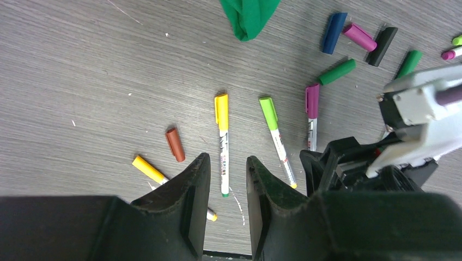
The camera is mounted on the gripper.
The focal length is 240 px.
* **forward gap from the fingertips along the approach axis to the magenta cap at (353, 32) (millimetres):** 154
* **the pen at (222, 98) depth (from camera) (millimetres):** 255
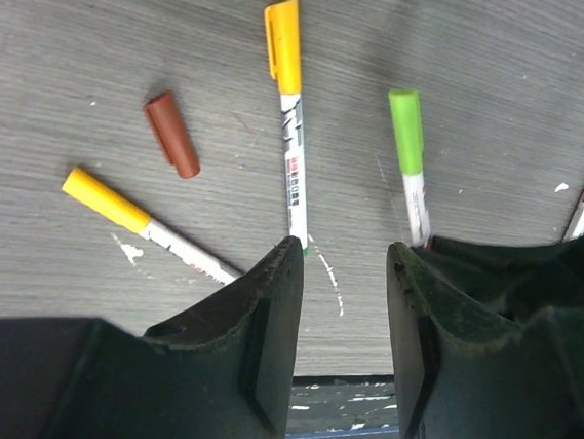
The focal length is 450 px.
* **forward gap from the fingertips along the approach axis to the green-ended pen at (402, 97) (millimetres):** 69
